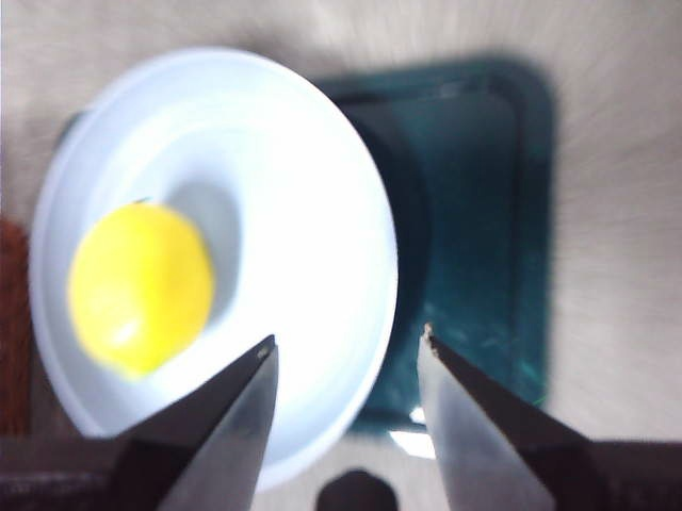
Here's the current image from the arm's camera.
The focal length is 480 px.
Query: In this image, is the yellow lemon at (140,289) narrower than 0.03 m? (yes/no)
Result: no
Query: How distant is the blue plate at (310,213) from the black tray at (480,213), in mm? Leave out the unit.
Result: 73
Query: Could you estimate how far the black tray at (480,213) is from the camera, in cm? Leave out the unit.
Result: 19.8
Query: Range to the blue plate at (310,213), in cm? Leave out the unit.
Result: 21.6
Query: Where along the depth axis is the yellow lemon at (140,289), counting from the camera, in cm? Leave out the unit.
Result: 19.3
